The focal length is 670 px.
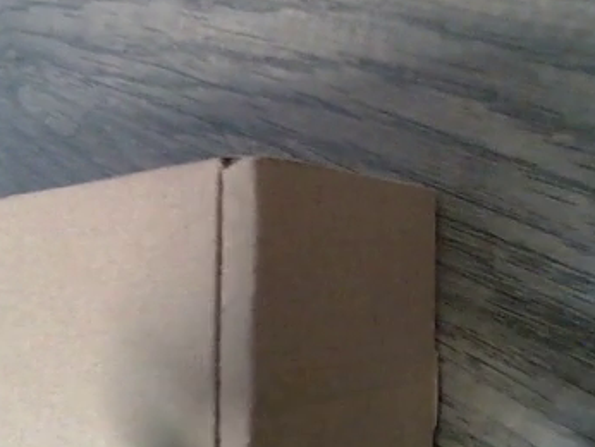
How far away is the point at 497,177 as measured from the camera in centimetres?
12.3

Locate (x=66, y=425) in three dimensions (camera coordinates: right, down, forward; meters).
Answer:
(-0.042, 0.037, 0.116)

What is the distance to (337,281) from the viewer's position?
10.5cm

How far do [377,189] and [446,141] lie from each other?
2.3 cm

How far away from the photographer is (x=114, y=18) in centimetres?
20.4

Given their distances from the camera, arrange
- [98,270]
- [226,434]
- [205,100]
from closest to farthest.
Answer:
[226,434]
[98,270]
[205,100]

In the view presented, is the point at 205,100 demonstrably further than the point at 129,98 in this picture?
No

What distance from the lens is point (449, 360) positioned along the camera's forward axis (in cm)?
12.6

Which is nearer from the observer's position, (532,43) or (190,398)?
(190,398)

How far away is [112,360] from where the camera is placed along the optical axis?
4.26 inches

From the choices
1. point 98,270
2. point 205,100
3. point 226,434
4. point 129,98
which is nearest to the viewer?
point 226,434

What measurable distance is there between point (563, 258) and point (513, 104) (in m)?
0.028

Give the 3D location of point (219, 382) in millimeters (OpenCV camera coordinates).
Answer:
(-11, 22, 93)

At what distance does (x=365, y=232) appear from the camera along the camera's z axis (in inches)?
4.37

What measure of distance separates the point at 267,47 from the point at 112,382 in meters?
0.089

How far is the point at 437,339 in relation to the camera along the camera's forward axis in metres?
0.128

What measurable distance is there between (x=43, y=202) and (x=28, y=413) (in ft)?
0.137

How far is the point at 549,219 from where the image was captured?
0.116 metres

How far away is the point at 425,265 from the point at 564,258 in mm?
23

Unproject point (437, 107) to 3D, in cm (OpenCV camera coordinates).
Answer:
(2.6, -2.2, 13.1)

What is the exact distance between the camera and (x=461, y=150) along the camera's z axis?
12.7 cm

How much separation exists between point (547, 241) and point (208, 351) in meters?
0.060

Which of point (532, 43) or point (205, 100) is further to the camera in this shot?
point (205, 100)
